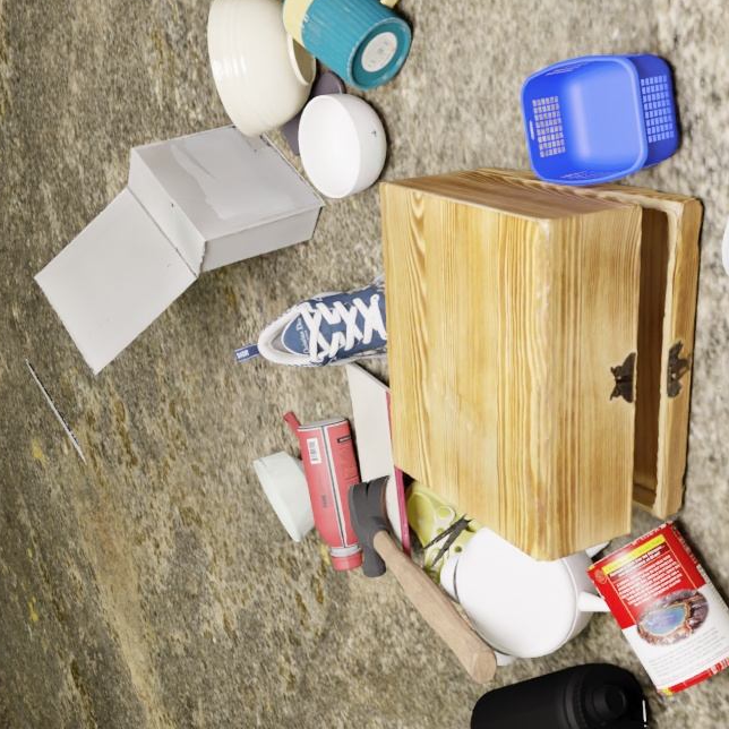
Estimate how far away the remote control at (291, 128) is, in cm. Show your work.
Opposite edges: (338, 76), (286, 142)
Real size across the view ~ 9.2 cm
Size in pixels = sqrt((338 - 286)**2 + (142 - 76)**2) = 84 px
Focal length ~ 1040 px
Depth = focal length * real size / size in pixels = 1040 * 9.2 / 84 = 113.9 cm
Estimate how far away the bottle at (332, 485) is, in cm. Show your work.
Opposite edges: (321, 421), (349, 570)
Real size across the view ~ 18.1 cm
Size in pixels = sqrt((349 - 321)**2 + (570 - 421)**2) = 152 px
Depth = focal length * real size / size in pixels = 1040 * 18.1 / 152 = 123.8 cm
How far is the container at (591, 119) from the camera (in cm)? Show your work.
Opposite edges: (523, 118), (676, 118)
Real size across the view ~ 12.1 cm
Size in pixels = 676 - 523 = 153 px
Depth = focal length * real size / size in pixels = 1040 * 12.1 / 153 = 82.2 cm
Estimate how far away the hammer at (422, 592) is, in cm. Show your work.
Opposite edges: (359, 483), (480, 683)
Real size across the view ~ 23.2 cm
Size in pixels = sqrt((480 - 359)**2 + (683 - 483)**2) = 234 px
Depth = focal length * real size / size in pixels = 1040 * 23.2 / 234 = 103.1 cm
